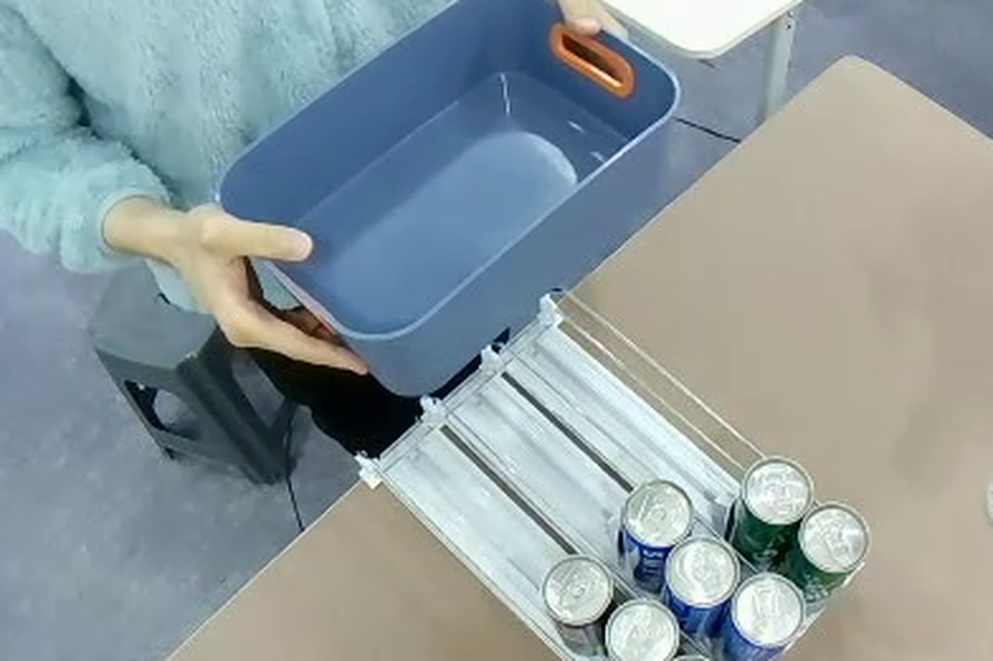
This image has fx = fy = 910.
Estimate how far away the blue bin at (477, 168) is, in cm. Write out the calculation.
Physical size ≈ 30.5 cm
Opposite edges: (301, 297), (640, 52)
Apparent size = √((640 - 301)² + (297 - 52)²) = 418 px
Depth = focal length × physical size / apparent size = 910 × 30.5 / 418 = 66.4 cm
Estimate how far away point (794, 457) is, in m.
0.80
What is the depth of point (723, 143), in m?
2.12
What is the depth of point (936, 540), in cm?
75.6
